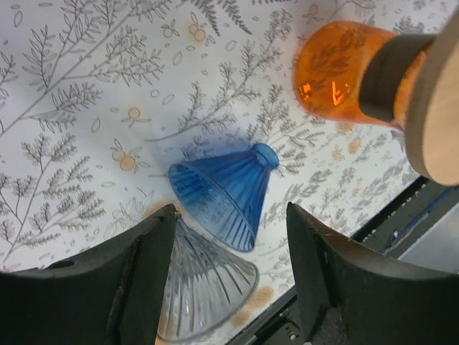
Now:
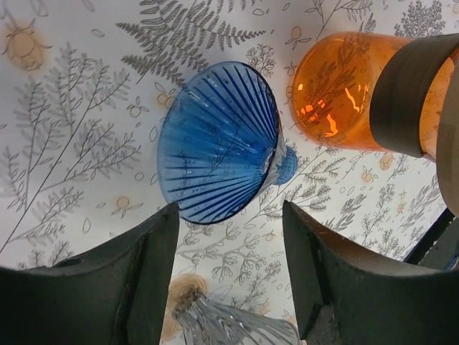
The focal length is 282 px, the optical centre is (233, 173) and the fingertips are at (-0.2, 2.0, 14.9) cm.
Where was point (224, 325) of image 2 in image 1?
[195, 253]
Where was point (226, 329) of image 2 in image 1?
[196, 257]
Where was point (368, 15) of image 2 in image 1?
[370, 15]
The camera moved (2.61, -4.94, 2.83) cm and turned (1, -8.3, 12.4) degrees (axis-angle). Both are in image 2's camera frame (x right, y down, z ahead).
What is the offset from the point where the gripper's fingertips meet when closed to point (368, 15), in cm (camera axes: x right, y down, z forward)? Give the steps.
Match in image 1: (370, 15)
Lens distortion: small
With the camera's turn undone = (370, 15) rotated by (-1, 8.3, -12.4) degrees = (382, -22)
Disparity in y = -22 - 15 = -37 px
Pixels from centre = -22 - 173 = -195 px
Depth = (focal length × move down - pixels from centre × move ahead) / disparity = (282 × (-4.94) - (-195) × 2.83) / (-37) = (-1393.08 - (-551.85)) / (-37) = -841.23 / (-37) = 22.7 cm
Right of the camera ≈ 10.9 cm
Down from the camera ≈ -12.9 cm
Offset = (right, down, depth) - fingertips = (10.9, -12.9, 22.7) - (-0.2, 2.0, 14.9) = (11.1, -14.9, 7.8) cm
If I closed now, would that point be between the fingertips? no
